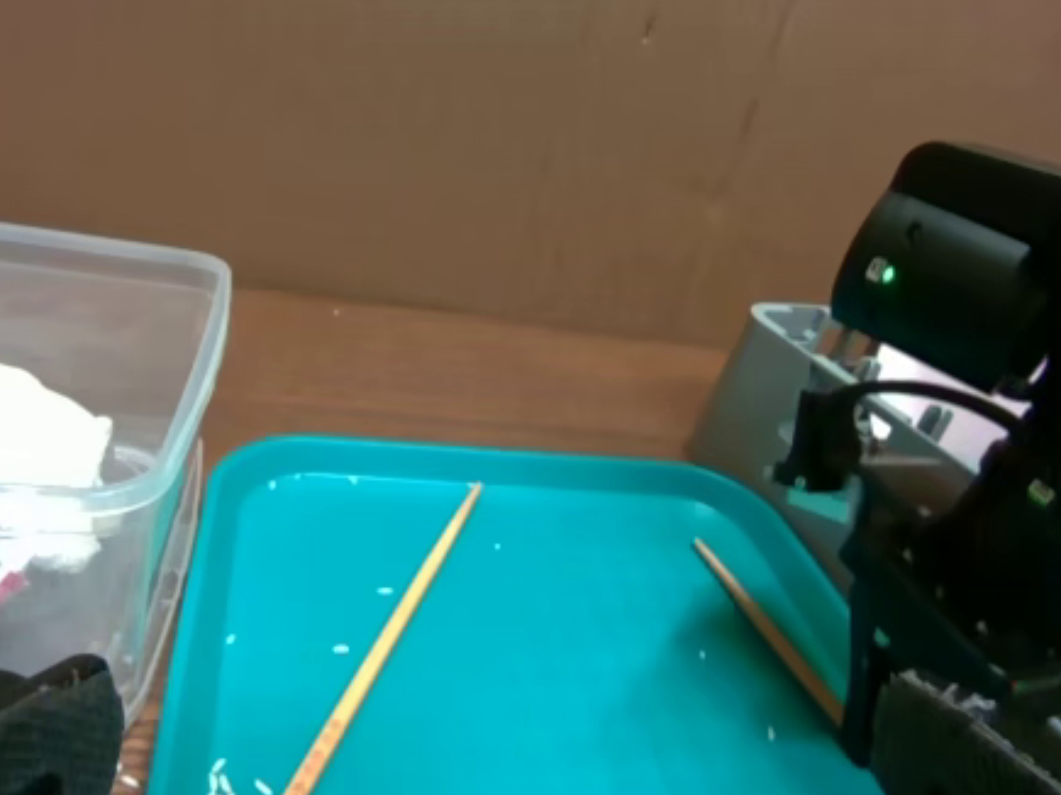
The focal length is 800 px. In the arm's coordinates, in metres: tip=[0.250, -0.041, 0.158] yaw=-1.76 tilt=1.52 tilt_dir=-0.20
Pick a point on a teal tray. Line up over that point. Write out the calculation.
Teal tray: at (589, 720)
Going straight down, the gripper lands: below the image
Error right in the image ≈ 0.073 m
Error up in the image ≈ 0.144 m
Image right, in the arm's axes = (cos(yaw), sin(yaw)) = (cos(-1.76), sin(-1.76)) = (-0.188, -0.982)
Image up, in the arm's axes = (-sin(yaw), cos(yaw)) = (0.982, -0.188)
Move = error right × image right + error up × image up = 0.073 × (-0.188, -0.982) + 0.144 × (0.982, -0.188) = (0.128, -0.099) m
Target = tip + move = (0.250, -0.041) + (0.128, -0.099) = (0.378, -0.140) m
Length of the move = √(0.128² + (-0.099)²) = 0.162 m
Already lined up (within 0.02 m)? 0.162 ≥ 0.02, so no
